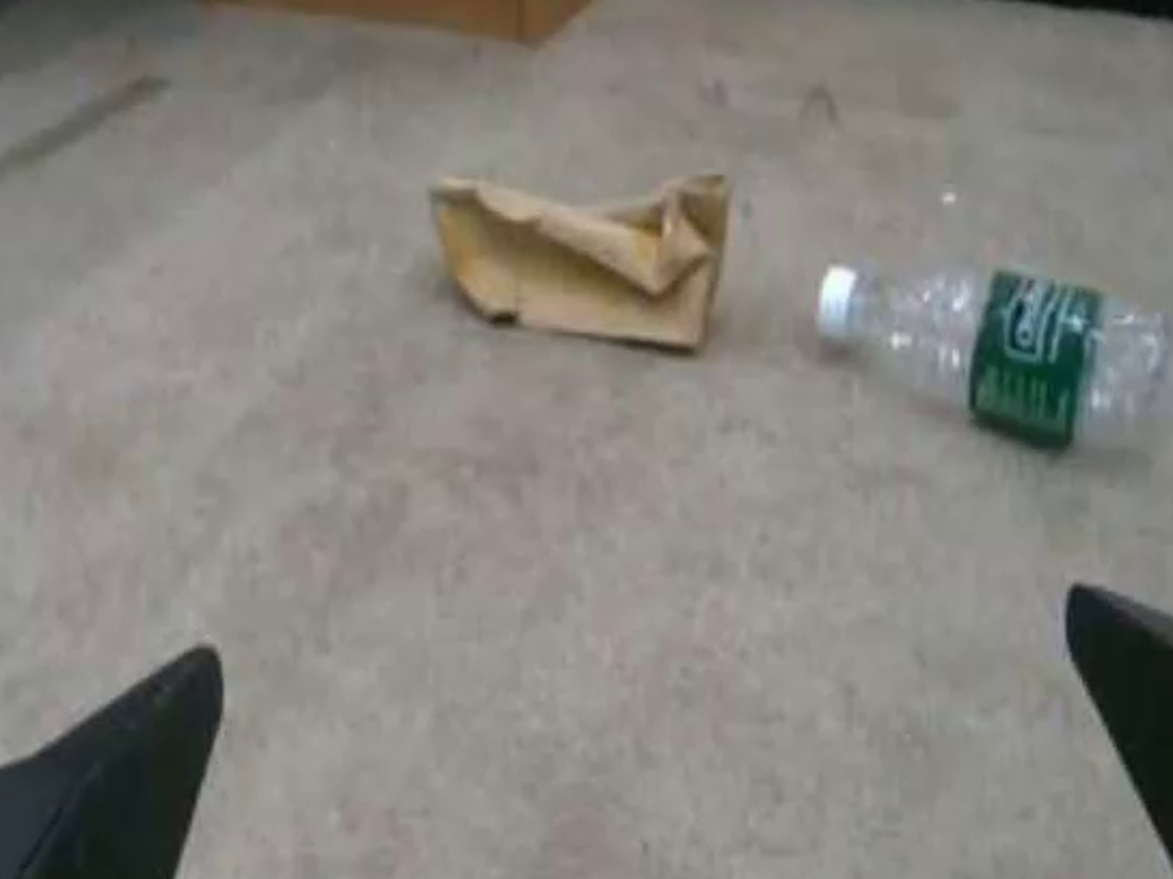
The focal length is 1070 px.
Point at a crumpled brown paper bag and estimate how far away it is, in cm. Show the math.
Location: (586, 260)
Edge pixels: (443, 263), (722, 263)
Span in the image = 722 - 443 = 279 px
True span ≈ 16.9 cm
Depth = focal length × true span / span in the image = 1070 × 16.9 / 279 = 64.8 cm
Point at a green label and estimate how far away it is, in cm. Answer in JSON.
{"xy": [1007, 355], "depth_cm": 54.3}
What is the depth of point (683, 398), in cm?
59.3
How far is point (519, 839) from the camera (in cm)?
38.2
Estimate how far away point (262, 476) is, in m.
0.537
